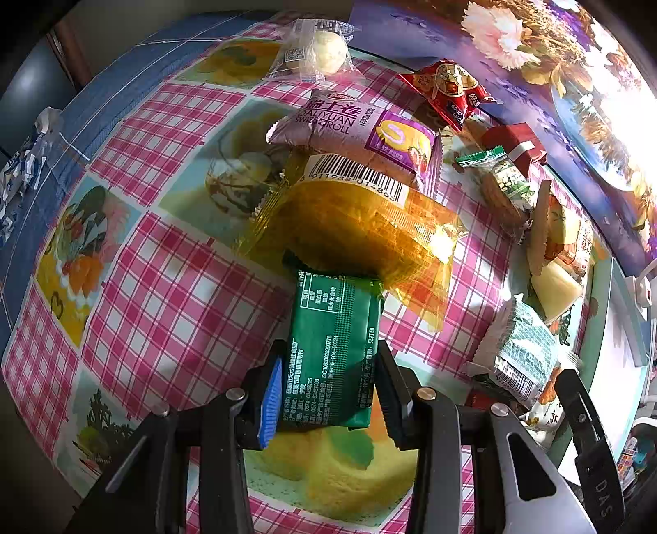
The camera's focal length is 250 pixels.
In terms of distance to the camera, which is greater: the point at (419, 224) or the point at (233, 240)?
point at (233, 240)
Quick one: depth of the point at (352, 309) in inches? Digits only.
4.4
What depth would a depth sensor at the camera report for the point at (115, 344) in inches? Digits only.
4.7
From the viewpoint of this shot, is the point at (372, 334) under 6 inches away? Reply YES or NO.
YES
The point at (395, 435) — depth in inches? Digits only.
2.7
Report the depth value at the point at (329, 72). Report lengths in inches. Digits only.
6.6
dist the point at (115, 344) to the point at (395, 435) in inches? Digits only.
6.7
